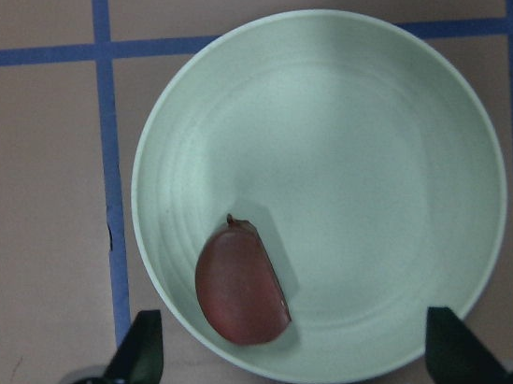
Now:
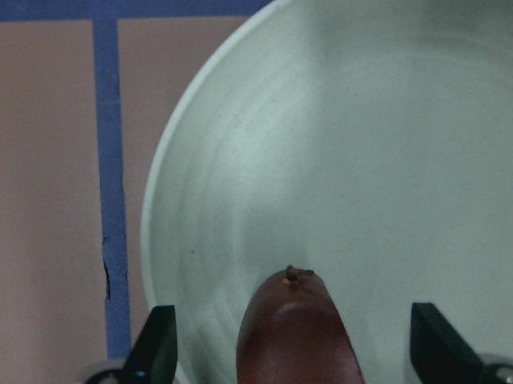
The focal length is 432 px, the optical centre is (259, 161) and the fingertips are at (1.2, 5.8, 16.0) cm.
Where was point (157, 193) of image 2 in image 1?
[141, 170]
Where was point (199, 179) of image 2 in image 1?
[169, 162]
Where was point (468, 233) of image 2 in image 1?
[351, 190]
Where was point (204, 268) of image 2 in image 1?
[175, 223]
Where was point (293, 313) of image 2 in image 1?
[232, 248]
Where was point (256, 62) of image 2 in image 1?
[203, 81]
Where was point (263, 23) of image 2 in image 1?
[206, 56]
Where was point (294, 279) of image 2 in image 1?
[232, 223]
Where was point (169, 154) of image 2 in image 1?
[147, 144]
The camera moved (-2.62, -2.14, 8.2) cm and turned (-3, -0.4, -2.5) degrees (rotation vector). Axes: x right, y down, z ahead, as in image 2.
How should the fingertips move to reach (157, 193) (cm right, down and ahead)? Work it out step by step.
Same point in image 1: (141, 170)
Lens distortion: small
Corrected for the turn = (141, 170) rotated by (3, 0.4, 2.5) degrees = (144, 142)
Shift in y = 142 − 193 = -51 px
Pixels from centre = 142 − 161 = -19 px
Depth = (focal length × move down − pixels from centre × move ahead) / shift = (432 × (-2.14) − (-19) × 8.2) / (-51) = (-924.48 − (-155.8)) / (-51) = -768.68 / (-51) = 15.1 cm
Right of the camera = (x − centre x) × depth / focal length = (157 − 259) × 15.1 / 432 = -3.6 cm
Down from the camera = (y − centre y) × depth / focal length = (193 − 161) × 15.1 / 432 = 1.1 cm
From the fingertips = (right, down, depth) − fingertips = (-3.6, 1.1, 15.1) − (1.2, 5.8, 16.0) = (-4.8, -4.7, -0.9) cm
If I closed now, would that point be between the fingertips? no
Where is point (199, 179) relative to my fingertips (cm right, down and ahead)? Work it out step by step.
Same point in image 1: (169, 162)
Lens distortion: small
Corrected for the turn = (169, 162) rotated by (3, 0.4, 2.5) degrees = (173, 136)
Shift in y = 136 − 179 = -43 px
Pixels from centre = 136 − 161 = -25 px
Depth = (focal length × move down − pixels from centre × move ahead) / shift = (432 × (-2.14) − (-25) × 8.2) / (-43) = (-924.48 − (-205)) / (-43) = -719.48 / (-43) = 16.7 cm
Right of the camera = (x − centre x) × depth / focal length = (199 − 259) × 16.7 / 432 = -2.3 cm
Down from the camera = (y − centre y) × depth / focal length = (179 − 161) × 16.7 / 432 = 0.7 cm
From the fingertips = (right, down, depth) − fingertips = (-2.3, 0.7, 16.7) − (1.2, 5.8, 16.0) = (-3.5, -5.1, 0.7) cm
If I closed now, would that point be between the fingertips? no
